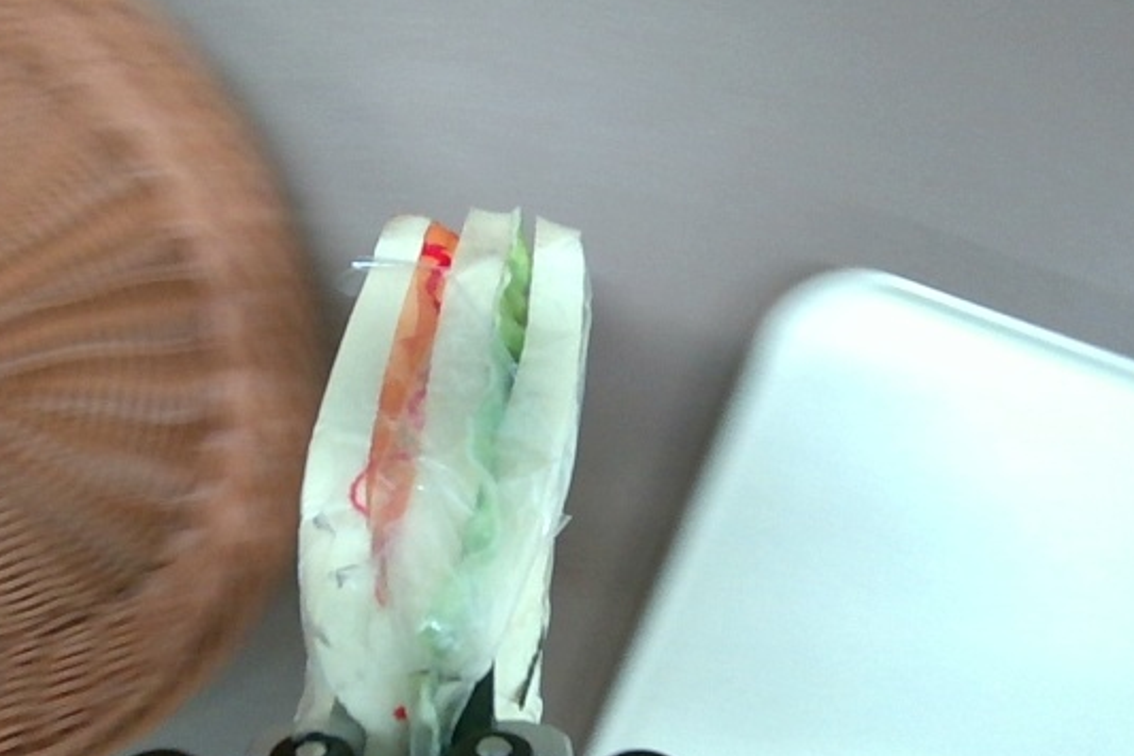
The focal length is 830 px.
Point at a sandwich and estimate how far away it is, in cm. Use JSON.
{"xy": [441, 535], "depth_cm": 13.1}
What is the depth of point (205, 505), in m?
0.280
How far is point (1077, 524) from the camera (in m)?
0.301
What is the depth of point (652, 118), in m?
0.271
